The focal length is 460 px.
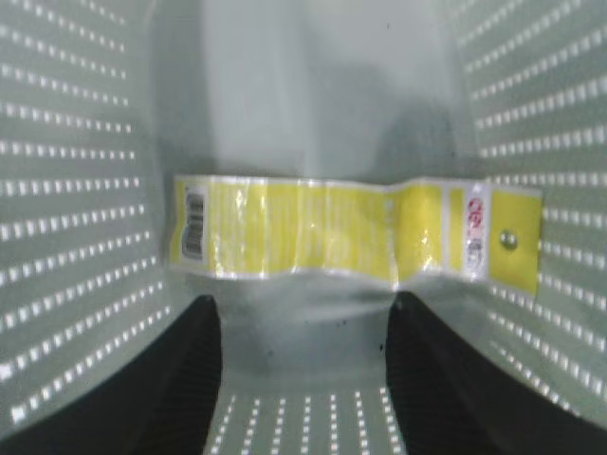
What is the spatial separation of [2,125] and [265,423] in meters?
0.13

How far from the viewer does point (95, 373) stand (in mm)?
141

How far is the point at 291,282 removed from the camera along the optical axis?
191 millimetres

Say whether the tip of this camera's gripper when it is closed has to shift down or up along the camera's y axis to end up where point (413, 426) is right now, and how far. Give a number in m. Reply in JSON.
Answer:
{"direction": "down", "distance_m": 0.020}

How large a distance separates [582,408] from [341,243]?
0.09 metres

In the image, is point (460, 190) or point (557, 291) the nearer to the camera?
point (557, 291)

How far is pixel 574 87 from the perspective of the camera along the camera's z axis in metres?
0.12

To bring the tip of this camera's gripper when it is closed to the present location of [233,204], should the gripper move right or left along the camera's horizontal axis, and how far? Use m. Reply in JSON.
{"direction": "left", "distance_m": 0.025}

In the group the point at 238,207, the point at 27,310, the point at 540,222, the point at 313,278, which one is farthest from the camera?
the point at 313,278

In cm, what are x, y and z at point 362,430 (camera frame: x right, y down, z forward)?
(2.0, 7.7, 16.3)

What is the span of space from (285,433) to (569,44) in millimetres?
150

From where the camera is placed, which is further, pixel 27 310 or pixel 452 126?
pixel 452 126

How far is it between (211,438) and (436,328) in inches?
4.19

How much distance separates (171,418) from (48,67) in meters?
0.12

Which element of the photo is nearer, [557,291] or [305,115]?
[557,291]

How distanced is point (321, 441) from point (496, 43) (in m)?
0.15

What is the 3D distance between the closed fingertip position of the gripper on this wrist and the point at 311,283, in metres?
0.07

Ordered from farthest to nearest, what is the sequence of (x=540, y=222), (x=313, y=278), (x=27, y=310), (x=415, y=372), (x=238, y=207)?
(x=313, y=278) > (x=238, y=207) > (x=540, y=222) > (x=27, y=310) > (x=415, y=372)

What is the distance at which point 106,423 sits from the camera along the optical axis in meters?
0.07

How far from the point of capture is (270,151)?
187mm

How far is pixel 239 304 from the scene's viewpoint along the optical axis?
0.635ft

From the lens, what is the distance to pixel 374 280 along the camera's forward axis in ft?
0.62

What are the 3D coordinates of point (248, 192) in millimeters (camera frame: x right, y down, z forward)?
(-21, -6, 169)

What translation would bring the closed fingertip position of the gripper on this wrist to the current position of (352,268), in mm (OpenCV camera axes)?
(19, -2, 61)

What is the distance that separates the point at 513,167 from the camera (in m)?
0.16

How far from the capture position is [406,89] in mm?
181

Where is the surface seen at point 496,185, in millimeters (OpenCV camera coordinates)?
(66, -8, 162)
